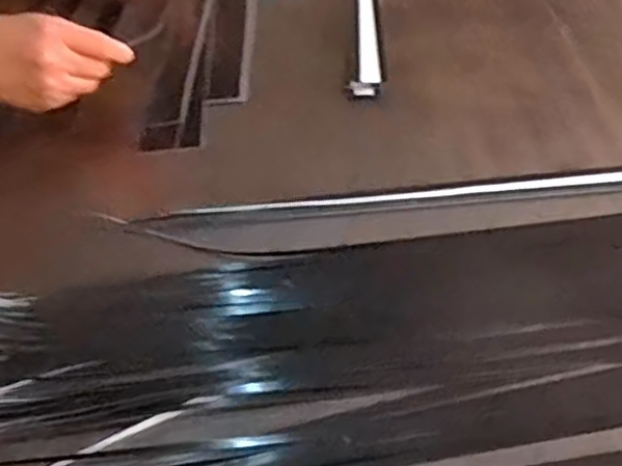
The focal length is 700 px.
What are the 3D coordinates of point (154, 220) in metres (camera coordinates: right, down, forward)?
(-0.116, -0.009, 0.571)

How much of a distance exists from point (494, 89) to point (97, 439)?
45.7 cm

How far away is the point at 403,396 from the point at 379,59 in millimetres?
408

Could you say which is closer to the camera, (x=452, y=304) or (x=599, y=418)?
(x=599, y=418)

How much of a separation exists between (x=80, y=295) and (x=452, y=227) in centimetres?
26.4

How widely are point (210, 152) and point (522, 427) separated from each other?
38.0 cm

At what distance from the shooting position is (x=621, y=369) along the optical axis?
1.352 feet

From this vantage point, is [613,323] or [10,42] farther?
[10,42]

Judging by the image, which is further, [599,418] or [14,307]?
[14,307]

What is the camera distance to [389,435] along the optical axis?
40.1 cm

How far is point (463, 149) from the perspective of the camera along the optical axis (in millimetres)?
609

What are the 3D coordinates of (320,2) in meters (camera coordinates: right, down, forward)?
(0.015, -0.274, 0.864)

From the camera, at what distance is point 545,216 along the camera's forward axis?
51.4 centimetres

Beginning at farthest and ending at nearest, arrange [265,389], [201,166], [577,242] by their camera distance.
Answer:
1. [201,166]
2. [577,242]
3. [265,389]

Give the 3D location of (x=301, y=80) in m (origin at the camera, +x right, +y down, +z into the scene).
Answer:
(-0.006, -0.151, 0.719)

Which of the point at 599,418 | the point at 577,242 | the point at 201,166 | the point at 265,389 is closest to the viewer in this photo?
the point at 599,418

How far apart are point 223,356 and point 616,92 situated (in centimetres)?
45.6

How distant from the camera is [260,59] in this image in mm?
769

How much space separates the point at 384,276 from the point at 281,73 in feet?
1.06

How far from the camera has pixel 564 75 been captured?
68.4cm

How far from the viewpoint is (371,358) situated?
0.44 meters

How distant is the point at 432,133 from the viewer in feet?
2.07

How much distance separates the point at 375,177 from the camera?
1.939 ft
